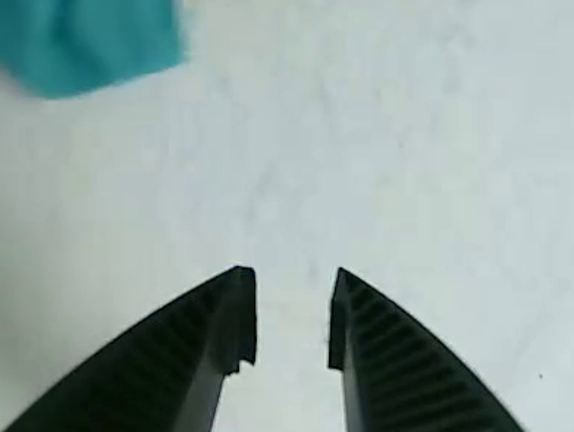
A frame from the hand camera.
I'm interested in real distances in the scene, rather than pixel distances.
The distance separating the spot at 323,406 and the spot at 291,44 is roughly 15cm.
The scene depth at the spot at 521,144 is 25cm.
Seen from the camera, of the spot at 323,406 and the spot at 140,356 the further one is the spot at 323,406.
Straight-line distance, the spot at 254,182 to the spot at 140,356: 15cm.
